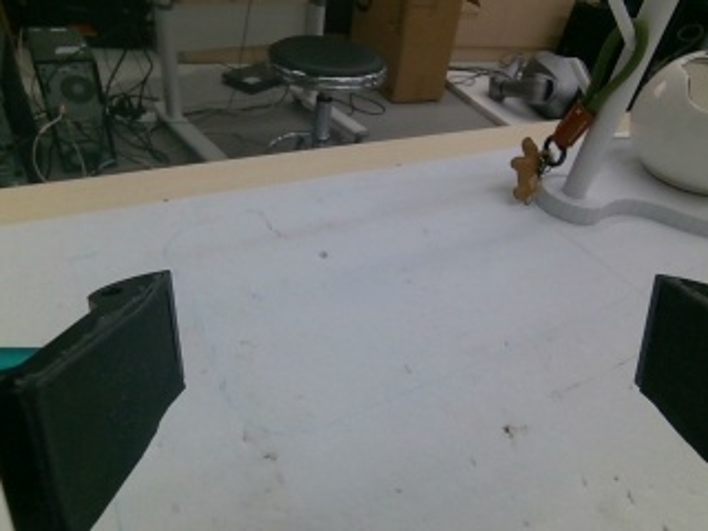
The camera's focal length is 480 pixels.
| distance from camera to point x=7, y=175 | 1279 millimetres |
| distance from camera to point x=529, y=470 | 219 millimetres |
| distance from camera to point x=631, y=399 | 258 millimetres |
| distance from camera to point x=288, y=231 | 337 millimetres |
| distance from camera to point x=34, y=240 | 297 millimetres |
